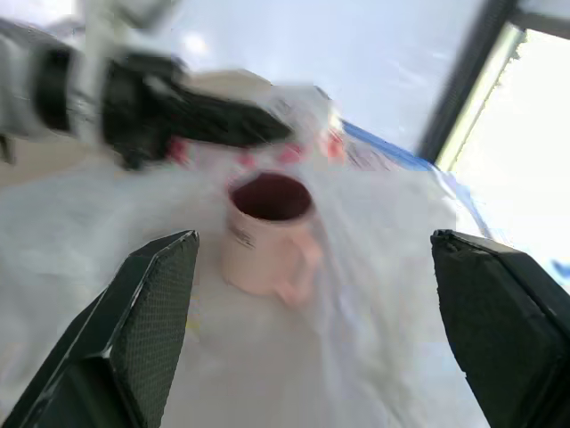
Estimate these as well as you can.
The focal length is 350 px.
Query: Guess how far the pink mug at 267,236 is from the lens.
Result: I'd say 27.3 cm.
Query: So which is further, pixel 174,147 or pixel 293,235?
Result: Pixel 293,235 is the farther one.
Query: Pixel 190,237 — depth?
Result: I'd estimate 9.6 cm.
Query: Farther one, pixel 142,255 or pixel 286,125?
Result: The more distant is pixel 286,125.
